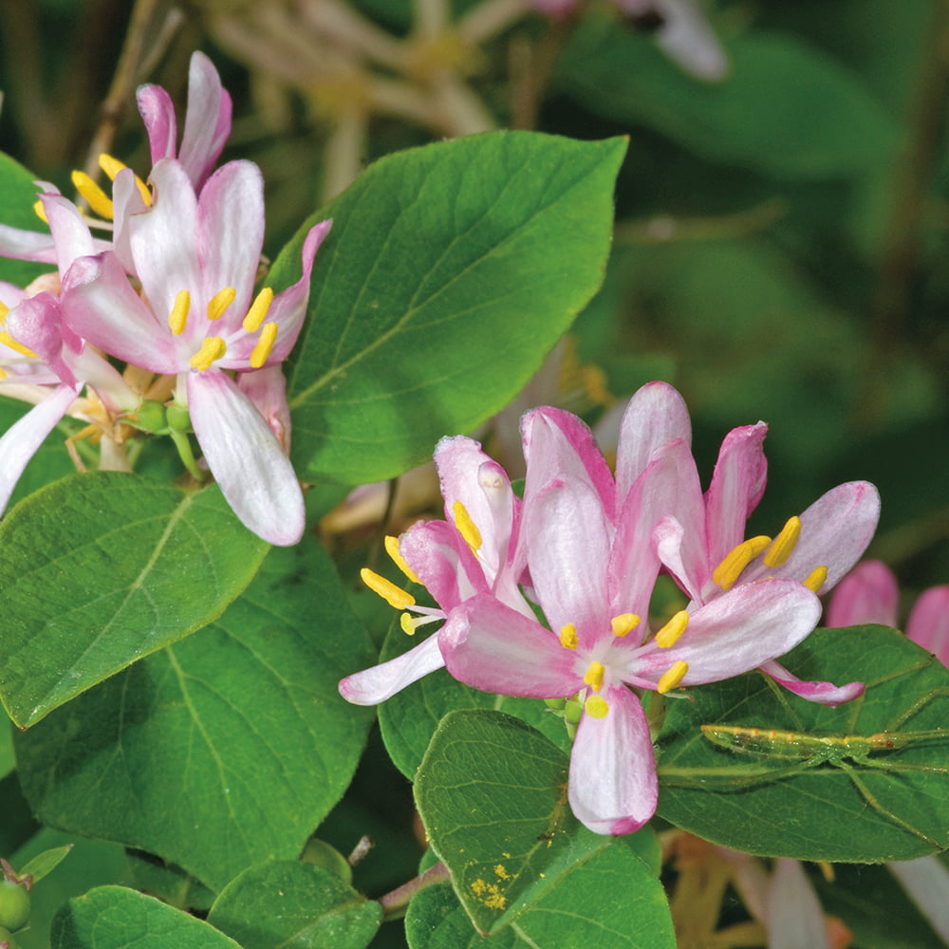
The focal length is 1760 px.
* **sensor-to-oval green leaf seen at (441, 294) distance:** 119 mm.
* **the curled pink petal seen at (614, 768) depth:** 99 mm.
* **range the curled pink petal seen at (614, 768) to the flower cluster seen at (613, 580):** 11 mm.
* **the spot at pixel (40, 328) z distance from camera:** 105 mm.
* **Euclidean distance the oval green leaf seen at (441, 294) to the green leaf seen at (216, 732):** 33 mm.
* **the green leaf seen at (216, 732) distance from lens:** 115 mm.
